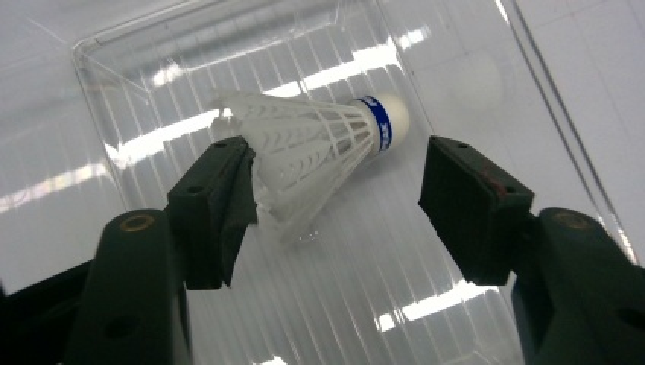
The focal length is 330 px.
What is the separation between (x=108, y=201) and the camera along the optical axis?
6.28 inches

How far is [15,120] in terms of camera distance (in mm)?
162

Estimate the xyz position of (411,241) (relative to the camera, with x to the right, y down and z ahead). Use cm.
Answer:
(4.3, 2.8, 16.1)

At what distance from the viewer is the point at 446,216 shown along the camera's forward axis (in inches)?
3.86

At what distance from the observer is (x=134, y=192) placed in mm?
160

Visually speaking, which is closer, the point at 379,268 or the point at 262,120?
the point at 262,120

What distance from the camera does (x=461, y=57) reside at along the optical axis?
0.552 ft

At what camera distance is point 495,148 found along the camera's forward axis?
0.165 metres

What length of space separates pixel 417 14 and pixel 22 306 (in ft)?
0.613

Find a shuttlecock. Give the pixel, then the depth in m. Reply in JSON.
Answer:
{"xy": [312, 143], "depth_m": 0.114}

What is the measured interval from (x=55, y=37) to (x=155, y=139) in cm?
7.3

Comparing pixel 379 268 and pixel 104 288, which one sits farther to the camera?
pixel 379 268

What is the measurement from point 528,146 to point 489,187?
4.29 inches

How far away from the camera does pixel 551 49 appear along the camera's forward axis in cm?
17.0

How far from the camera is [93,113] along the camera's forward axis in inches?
6.39

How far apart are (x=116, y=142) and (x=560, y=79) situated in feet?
0.744

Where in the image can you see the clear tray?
(120, 84)

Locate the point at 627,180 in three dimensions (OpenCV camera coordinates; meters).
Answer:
(0.154, -0.001, 0.166)

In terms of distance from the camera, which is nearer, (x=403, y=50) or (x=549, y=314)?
(x=549, y=314)
